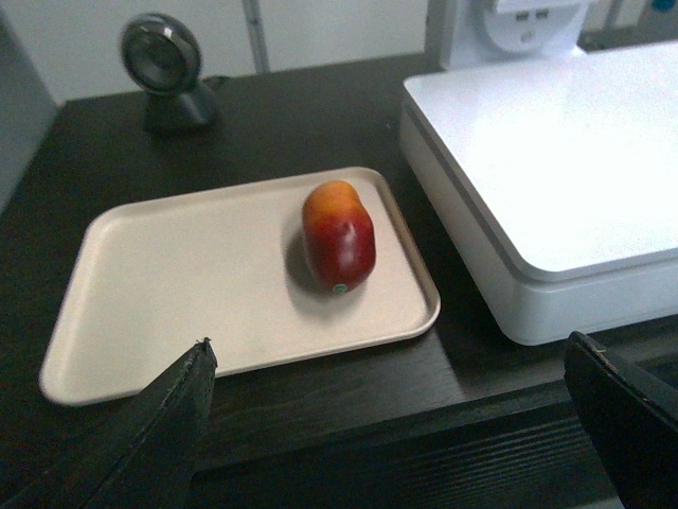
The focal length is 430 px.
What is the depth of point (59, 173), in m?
0.51
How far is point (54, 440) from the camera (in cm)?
28.7
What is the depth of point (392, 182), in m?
0.46
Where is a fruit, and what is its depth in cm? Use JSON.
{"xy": [340, 251], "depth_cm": 32.5}
